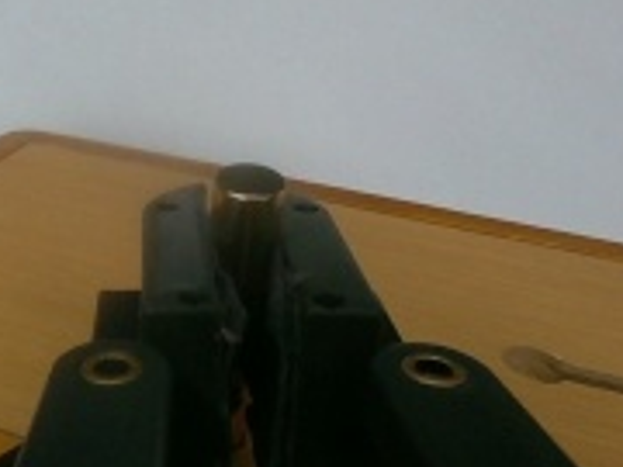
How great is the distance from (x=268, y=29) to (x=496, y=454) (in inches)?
8.79

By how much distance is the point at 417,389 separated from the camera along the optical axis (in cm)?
7.3

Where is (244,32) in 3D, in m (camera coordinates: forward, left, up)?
(0.264, 0.024, 0.071)

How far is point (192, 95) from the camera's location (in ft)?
0.81

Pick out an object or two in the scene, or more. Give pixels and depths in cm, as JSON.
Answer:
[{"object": "small dark metal peg", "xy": [250, 185], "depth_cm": 9.9}]

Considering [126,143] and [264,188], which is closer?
[264,188]

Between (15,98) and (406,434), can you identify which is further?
(15,98)

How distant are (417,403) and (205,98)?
0.19 meters

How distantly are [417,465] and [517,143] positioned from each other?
21.0 cm

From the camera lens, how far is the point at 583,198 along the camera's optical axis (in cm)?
25.5

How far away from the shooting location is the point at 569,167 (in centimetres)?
26.1

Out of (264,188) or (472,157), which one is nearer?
(264,188)

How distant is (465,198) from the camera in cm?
24.6

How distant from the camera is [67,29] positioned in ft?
0.82

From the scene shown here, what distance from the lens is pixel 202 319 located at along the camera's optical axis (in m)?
0.08

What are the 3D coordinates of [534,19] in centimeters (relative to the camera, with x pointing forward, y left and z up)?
(29.5, -7.9, 7.9)

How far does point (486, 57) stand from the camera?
280 millimetres
